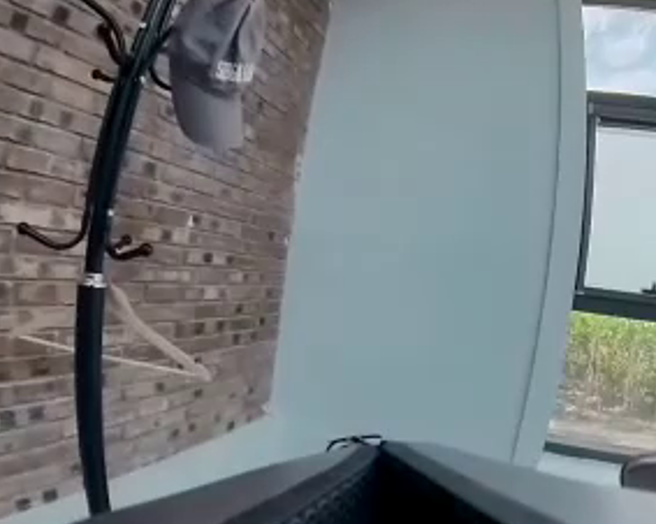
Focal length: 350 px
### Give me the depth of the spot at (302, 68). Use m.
Approximately 1.493 meters

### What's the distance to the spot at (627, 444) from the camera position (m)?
Approximately 1.101 meters

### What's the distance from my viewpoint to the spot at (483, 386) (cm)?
Approximately 114.5 centimeters

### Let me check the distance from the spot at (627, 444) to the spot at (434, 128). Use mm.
Approximately 1640 millimeters

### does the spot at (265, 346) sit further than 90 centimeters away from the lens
Yes

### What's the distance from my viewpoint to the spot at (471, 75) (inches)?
Approximately 48.5 inches

